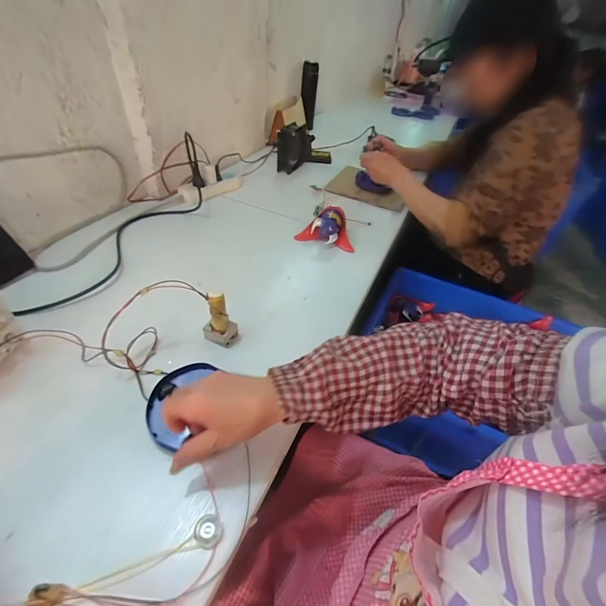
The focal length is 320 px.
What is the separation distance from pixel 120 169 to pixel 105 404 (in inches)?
20.80

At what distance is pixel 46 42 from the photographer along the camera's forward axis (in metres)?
0.51

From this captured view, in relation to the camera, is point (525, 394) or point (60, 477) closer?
point (525, 394)

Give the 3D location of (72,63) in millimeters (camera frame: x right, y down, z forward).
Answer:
(-395, -411, 548)

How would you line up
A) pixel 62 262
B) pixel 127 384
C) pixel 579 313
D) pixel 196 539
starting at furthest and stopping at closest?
pixel 579 313
pixel 62 262
pixel 127 384
pixel 196 539

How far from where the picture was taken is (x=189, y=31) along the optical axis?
2.163 feet

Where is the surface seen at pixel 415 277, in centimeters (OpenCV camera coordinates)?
(31.1, -7.2, 88.4)

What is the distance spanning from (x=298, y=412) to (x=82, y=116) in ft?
2.20

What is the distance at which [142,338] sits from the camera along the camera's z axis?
0.46 meters

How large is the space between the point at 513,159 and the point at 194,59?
0.72m

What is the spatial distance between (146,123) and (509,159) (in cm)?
76.2

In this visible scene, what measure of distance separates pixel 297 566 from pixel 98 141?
82.3 cm

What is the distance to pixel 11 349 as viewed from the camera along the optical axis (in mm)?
423

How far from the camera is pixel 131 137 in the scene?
69.2 centimetres

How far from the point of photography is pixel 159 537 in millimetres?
314

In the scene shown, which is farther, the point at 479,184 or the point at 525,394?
the point at 479,184

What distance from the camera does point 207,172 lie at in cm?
78.3

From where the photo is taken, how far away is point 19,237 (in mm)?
565

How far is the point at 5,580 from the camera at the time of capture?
276 mm

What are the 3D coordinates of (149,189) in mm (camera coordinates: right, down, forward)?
(-372, -274, 771)

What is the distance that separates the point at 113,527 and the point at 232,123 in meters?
0.94

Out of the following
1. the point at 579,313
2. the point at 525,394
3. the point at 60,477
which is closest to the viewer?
the point at 525,394
